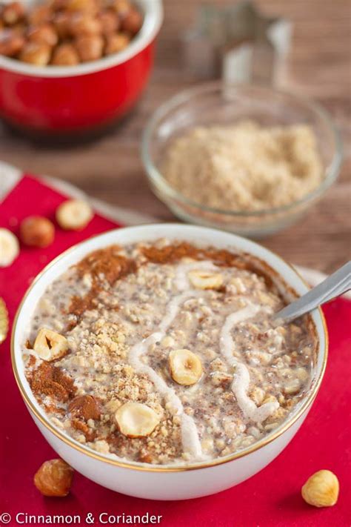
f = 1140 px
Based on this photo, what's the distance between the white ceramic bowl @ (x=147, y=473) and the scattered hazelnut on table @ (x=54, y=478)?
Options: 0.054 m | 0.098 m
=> 0.054 m
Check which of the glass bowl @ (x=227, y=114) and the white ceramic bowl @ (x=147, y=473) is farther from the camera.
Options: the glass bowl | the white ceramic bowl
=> the glass bowl
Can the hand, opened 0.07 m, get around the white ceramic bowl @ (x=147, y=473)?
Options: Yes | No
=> No
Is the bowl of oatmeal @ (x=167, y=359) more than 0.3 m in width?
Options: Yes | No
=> No
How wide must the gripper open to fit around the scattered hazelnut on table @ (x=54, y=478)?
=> 0.015 m.
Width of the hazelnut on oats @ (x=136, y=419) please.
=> 0.016 m.
